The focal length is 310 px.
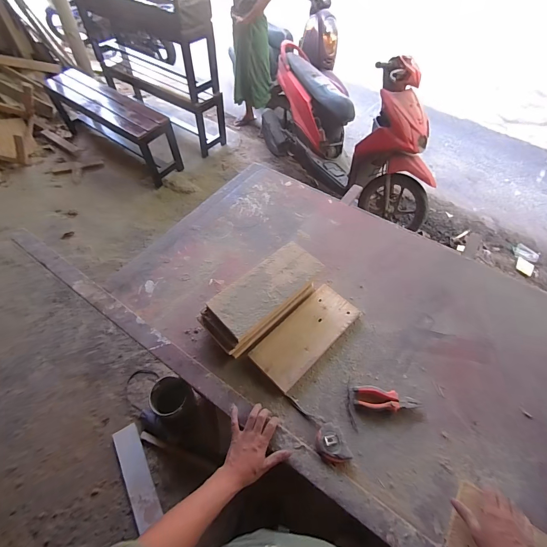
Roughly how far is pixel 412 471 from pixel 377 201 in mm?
2038

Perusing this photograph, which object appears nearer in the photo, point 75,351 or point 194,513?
point 194,513

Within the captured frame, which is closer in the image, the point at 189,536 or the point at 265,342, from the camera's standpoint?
the point at 189,536

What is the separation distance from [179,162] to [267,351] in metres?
2.336

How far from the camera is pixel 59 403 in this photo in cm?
161.8

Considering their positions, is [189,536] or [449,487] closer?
[189,536]

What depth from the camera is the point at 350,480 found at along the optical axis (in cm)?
66.8

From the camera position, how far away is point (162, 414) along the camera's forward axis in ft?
4.876

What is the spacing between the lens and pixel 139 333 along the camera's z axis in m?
0.848

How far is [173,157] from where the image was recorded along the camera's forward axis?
2627 mm

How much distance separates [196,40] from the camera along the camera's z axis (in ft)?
7.216

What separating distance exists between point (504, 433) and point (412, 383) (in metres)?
0.224

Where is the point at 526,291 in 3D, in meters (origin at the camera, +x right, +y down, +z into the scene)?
(0.825, 0.058, 1.000)

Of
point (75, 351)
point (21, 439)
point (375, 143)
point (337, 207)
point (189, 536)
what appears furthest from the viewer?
point (375, 143)

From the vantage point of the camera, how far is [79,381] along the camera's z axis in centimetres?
175.5

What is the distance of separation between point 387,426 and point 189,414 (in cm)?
106.0

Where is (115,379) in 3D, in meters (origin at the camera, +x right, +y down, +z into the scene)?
(-0.883, 0.589, 1.708)

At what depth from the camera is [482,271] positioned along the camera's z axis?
1016 millimetres

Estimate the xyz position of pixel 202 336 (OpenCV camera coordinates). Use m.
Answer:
(-0.204, 0.181, 0.882)

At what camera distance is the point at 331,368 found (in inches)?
32.46

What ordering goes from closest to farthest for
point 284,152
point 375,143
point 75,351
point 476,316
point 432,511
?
point 432,511 < point 476,316 < point 75,351 < point 375,143 < point 284,152

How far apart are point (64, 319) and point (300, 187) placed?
174.2 cm

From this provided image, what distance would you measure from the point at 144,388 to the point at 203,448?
0.467 m
